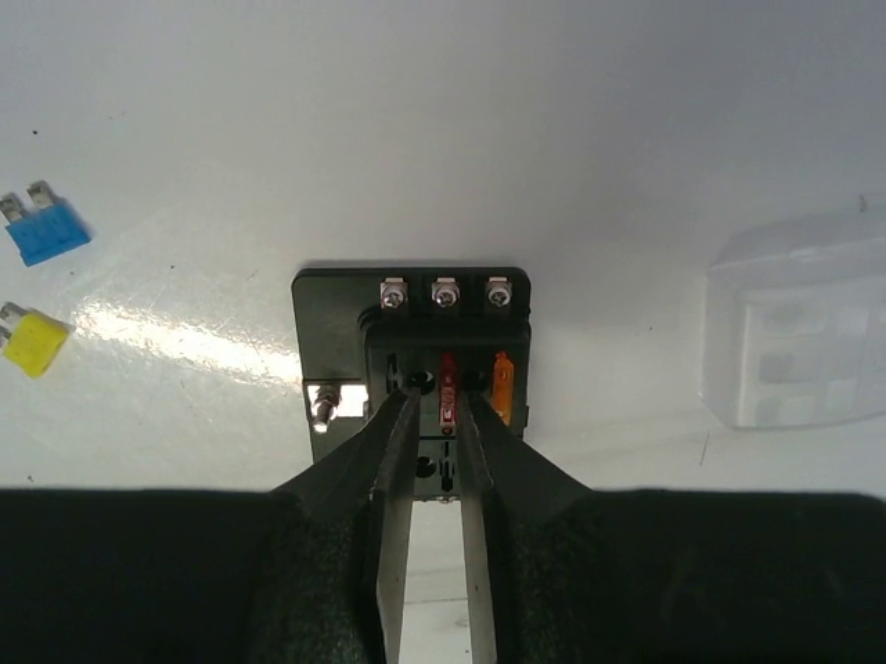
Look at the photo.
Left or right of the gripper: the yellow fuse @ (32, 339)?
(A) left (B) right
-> A
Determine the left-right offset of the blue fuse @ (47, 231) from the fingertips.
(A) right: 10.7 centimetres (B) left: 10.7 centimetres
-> B
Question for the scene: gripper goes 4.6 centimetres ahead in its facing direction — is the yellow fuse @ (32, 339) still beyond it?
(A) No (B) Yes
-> A
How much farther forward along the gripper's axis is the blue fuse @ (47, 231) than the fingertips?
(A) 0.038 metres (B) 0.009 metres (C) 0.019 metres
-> A
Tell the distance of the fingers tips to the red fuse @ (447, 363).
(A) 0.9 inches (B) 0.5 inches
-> B
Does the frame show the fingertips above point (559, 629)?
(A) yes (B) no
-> A
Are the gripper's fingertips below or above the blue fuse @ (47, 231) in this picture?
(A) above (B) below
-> B
